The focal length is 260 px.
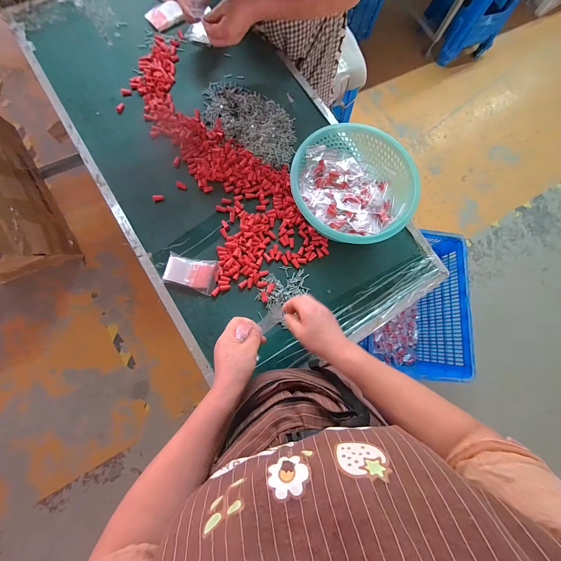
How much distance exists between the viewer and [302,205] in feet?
1.78

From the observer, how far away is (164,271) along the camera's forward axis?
58.3 cm

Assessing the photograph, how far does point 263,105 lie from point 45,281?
124.6cm

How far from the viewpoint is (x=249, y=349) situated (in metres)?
0.41

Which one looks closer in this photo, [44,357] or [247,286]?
[247,286]

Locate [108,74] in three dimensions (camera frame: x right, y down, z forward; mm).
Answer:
(-440, -528, 674)

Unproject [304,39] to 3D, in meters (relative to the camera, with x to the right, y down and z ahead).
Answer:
(0.065, -0.653, 0.712)

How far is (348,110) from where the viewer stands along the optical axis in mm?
1247

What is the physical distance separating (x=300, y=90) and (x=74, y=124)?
0.58 meters

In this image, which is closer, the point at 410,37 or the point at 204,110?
the point at 204,110

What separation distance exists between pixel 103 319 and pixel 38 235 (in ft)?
1.48

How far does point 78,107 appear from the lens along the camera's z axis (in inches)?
25.42

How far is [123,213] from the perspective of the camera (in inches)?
23.79

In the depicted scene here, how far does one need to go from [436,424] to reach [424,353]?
1.12 metres

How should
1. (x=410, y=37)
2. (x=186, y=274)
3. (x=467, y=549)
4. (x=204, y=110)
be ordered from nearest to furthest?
(x=467, y=549) → (x=186, y=274) → (x=204, y=110) → (x=410, y=37)

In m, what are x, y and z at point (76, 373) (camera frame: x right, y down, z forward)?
(-0.961, 0.436, 1.237)

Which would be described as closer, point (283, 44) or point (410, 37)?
point (283, 44)

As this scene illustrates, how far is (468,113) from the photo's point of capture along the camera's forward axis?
69.21 inches

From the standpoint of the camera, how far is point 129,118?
656mm

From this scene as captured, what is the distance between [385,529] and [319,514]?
4.3 centimetres

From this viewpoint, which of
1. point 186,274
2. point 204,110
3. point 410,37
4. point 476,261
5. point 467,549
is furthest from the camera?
point 410,37

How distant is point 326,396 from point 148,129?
72.4cm

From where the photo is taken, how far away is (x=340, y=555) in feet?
0.55
